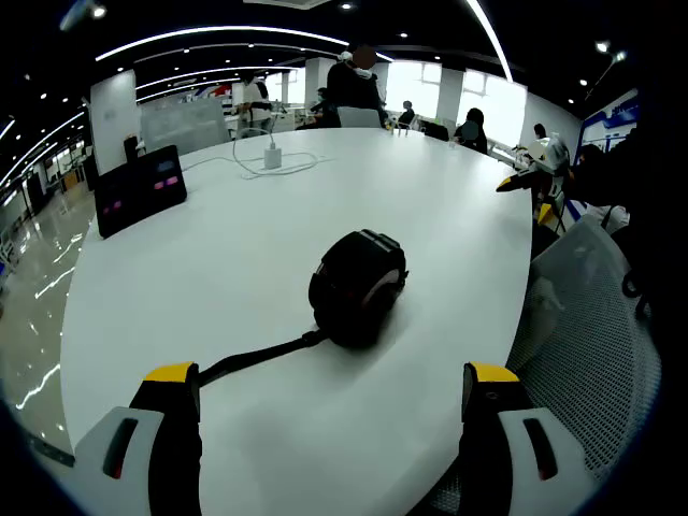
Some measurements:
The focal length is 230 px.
Q: Is the surface at (326, 190) more than 90 centimeters from where the picture was taken? (yes/no)
A: no
Q: nearer the camera? the tape measure located at (357, 284) or the surface at (363, 110)
A: tape measure located at (357, 284)
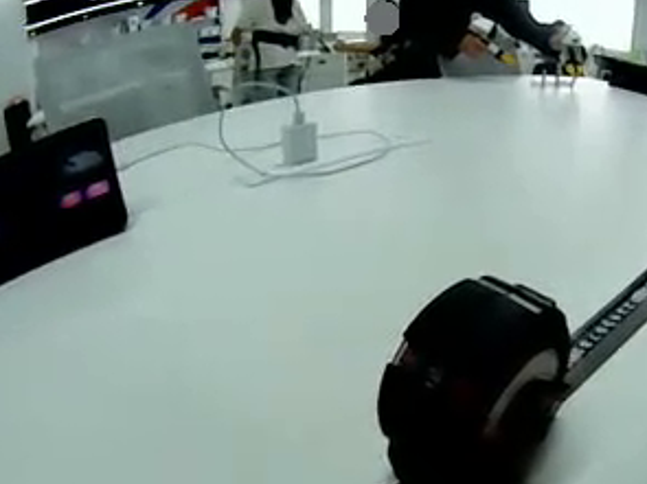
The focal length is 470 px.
Q: Is the black tape measure located at (477, 390) more than 7 centimeters from where the picture was taken? (yes/no)
A: yes
Q: nearer the camera? the tabletop located at (183, 338) or the surface at (529, 178)
A: tabletop located at (183, 338)
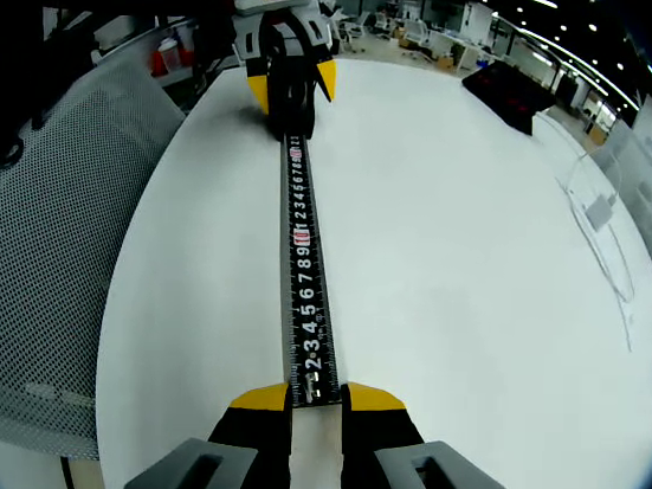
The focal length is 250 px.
Q: Is the surface at (181, 418) more than 5 centimeters from where the picture was taken? (yes/no)
A: yes
Q: nearer the camera? the blade located at (299, 265) or the case located at (290, 94)
A: blade
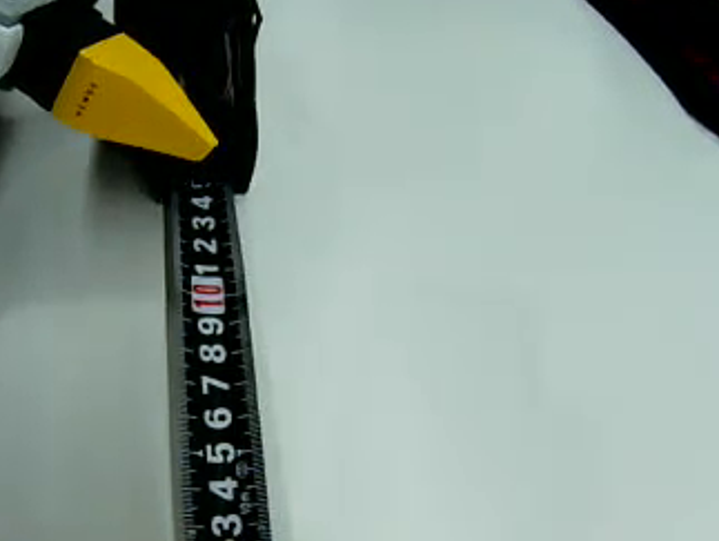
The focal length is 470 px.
Q: Is the case located at (201, 7) more than 30 centimeters from where the picture was taken? (yes/no)
A: no
Q: nearer the camera? the surface at (36, 337) or the numbered blade located at (219, 453)
A: numbered blade located at (219, 453)
